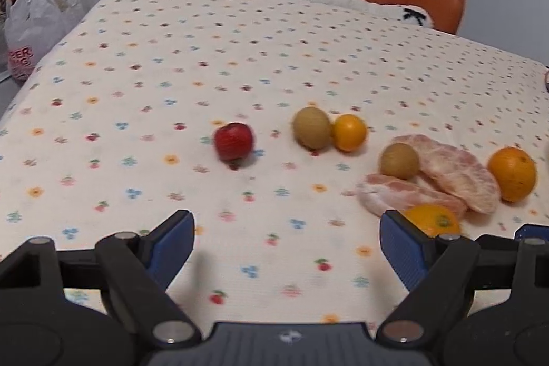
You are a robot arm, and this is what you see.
(1) After a left-right flip of the image, is the small red fruit @ 233,139 to the right or left of the small orange fruit @ 510,165?
Solution: right
(2) Which side of the small orange fruit @ 510,165, left or right, should a spoon go if it must sit between the small orange fruit @ 510,165 and the small red fruit @ 233,139 in the picture?
Solution: left
